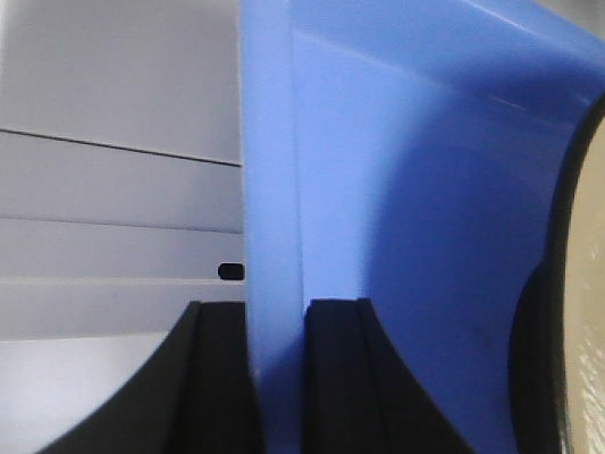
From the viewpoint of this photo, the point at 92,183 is 26.2 centimeters away.
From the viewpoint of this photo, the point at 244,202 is 10.2 centimeters away.
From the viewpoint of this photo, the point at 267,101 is 10.8 centimeters away.
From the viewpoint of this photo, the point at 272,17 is 11.5 centimeters away.
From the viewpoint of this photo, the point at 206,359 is 8.8 centimeters away.
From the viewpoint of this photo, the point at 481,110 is 20.5 centimeters away.
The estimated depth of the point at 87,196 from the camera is 26.0 centimeters.
